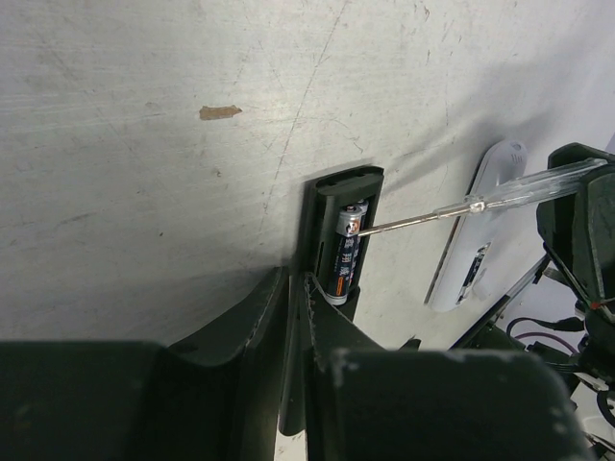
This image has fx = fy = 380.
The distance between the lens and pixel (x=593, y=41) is 0.29 metres.
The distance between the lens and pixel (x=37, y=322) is 0.09 metres.
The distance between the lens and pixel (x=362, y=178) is 0.15 metres.
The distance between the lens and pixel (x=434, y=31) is 0.14 metres.
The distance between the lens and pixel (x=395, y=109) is 0.15 metres.
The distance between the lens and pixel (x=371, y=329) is 0.25 metres.
